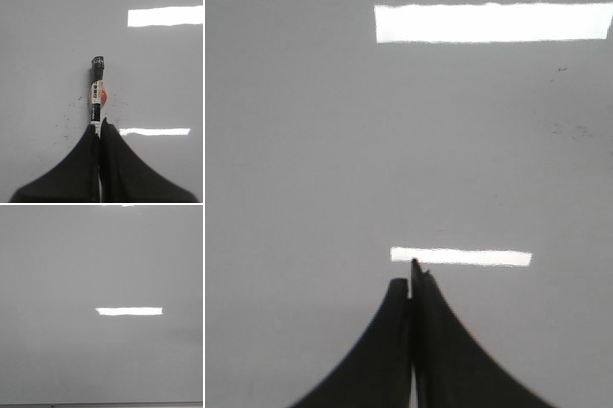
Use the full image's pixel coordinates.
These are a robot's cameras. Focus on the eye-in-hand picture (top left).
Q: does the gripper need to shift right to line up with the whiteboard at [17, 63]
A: nope
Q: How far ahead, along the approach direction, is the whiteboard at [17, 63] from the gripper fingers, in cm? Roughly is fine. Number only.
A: 27
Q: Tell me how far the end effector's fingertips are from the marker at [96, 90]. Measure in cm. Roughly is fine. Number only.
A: 21
